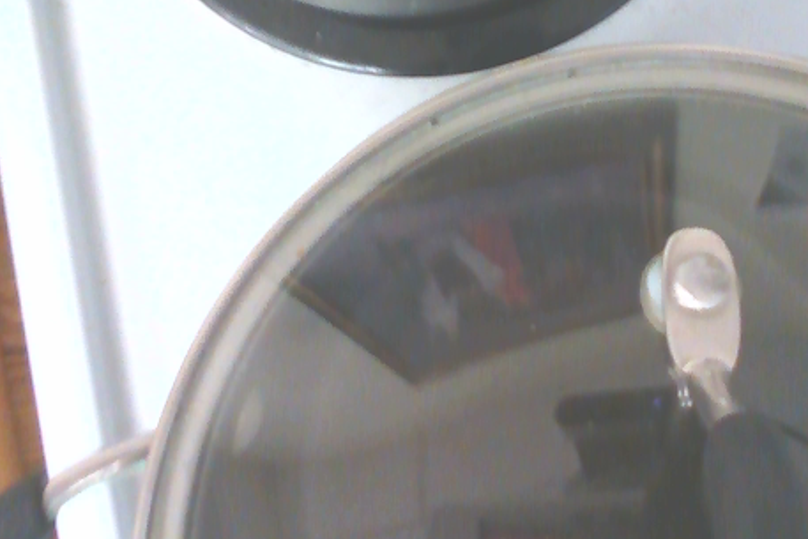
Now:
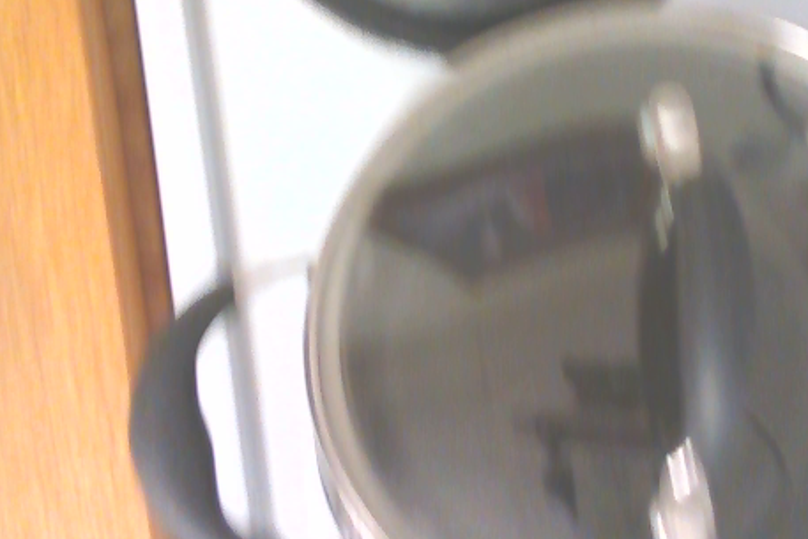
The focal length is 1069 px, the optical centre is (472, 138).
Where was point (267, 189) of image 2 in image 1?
[157, 244]
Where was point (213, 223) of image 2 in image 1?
[86, 295]
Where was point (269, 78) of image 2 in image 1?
[152, 100]
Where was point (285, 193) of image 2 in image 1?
[180, 248]
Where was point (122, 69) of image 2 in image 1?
out of view
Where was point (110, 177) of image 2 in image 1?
out of view
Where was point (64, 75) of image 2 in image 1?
out of view
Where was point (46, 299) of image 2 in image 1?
out of view
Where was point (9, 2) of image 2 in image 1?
out of view
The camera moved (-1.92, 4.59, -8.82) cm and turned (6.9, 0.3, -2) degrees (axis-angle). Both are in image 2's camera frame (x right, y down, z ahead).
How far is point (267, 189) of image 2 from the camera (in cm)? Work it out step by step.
In image 1: (157, 244)
Lens distortion: small
Without the rotation = (157, 244) rotated by (-6.9, -0.3, 2) degrees = (139, 365)
Parallax in y = 365 - 189 = 176 px
Pixels from centre = 365 - 138 = 227 px
Depth = (focal length * move down - pixels from centre * move ahead) / parallax = (1069 * 4.59 - 227 * (-8.82)) / 176 = (4906.71 - (-2002.14)) / 176 = 6908.85 / 176 = 39.3 cm
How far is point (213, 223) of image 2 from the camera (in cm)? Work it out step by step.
In image 1: (86, 295)
Lens distortion: small
Without the rotation = (86, 295) rotated by (-6.9, -0.3, 2) degrees = (62, 416)
Parallax in y = 416 - 223 = 193 px
Pixels from centre = 416 - 138 = 278 px
Depth = (focal length * move down - pixels from centre * move ahead) / parallax = (1069 * 4.59 - 278 * (-8.82)) / 193 = (4906.71 - (-2451.96)) / 193 = 7358.67 / 193 = 38.1 cm
